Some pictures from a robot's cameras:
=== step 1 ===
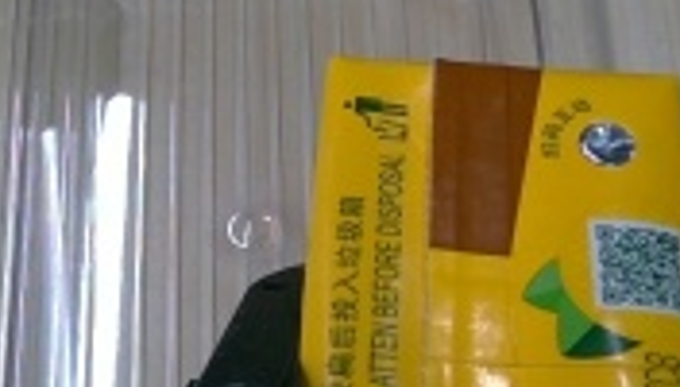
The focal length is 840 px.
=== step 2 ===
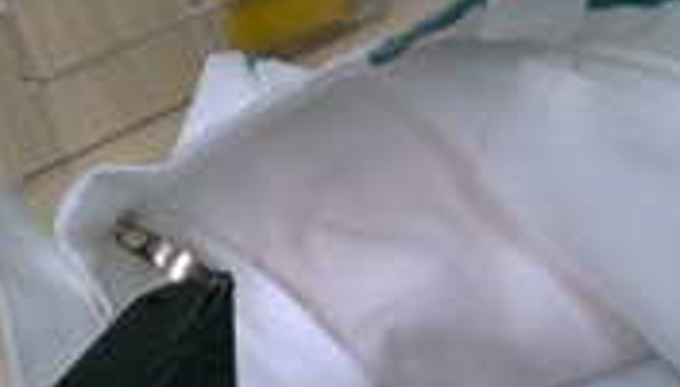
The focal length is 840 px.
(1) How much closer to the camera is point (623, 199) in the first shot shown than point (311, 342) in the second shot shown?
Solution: 11.8 cm
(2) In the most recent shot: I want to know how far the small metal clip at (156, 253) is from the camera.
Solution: 23.0 cm
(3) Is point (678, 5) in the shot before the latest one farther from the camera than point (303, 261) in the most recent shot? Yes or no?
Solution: yes
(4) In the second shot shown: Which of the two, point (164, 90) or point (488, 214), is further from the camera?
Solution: point (164, 90)
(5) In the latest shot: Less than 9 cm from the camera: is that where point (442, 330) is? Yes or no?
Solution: no
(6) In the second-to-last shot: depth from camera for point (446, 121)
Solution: 9.0 cm
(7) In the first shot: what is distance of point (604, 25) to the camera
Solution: 27.2 cm
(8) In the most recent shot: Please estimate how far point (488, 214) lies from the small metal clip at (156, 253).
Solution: 9.2 cm
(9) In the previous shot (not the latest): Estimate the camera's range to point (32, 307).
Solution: 25.1 cm
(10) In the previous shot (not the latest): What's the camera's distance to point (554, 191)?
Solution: 8.6 cm
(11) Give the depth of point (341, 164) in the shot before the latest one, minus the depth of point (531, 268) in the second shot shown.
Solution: -13.4 cm
